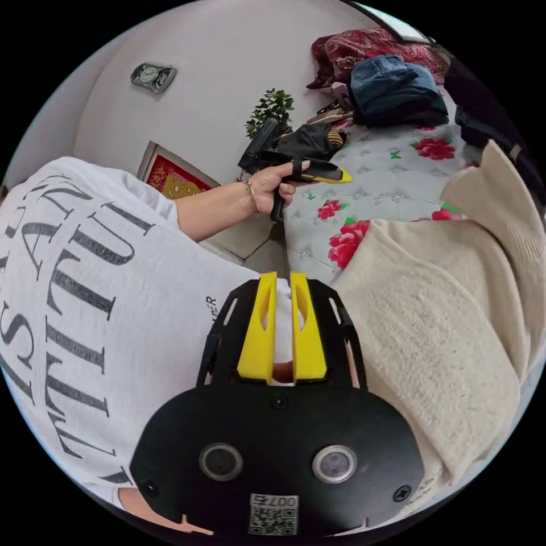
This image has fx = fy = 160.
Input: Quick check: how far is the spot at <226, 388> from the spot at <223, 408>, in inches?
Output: Looks like 0.3 inches.
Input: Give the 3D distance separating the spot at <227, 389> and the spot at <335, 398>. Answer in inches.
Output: 1.5 inches or so.
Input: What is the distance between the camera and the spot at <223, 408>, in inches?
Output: Depth: 1.6 inches.
